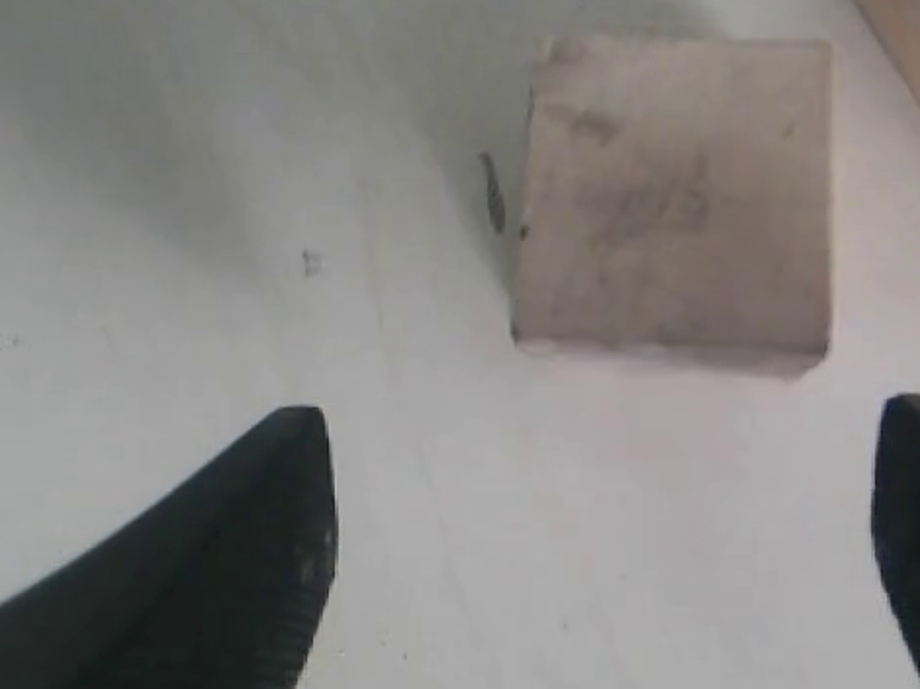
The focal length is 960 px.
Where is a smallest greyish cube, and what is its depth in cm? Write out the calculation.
Pixel: (676, 202)
Opposite edges: (665, 347), (675, 38)
Span in pixels = sqrt((675 - 665)**2 + (347 - 38)**2) = 309 px
Real span ~ 4.0 cm
Depth = focal length * real span / span in pixels = 960 * 4.0 / 309 = 12.4 cm
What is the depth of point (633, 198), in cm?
12.0
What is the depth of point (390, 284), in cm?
15.9
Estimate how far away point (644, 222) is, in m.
0.12
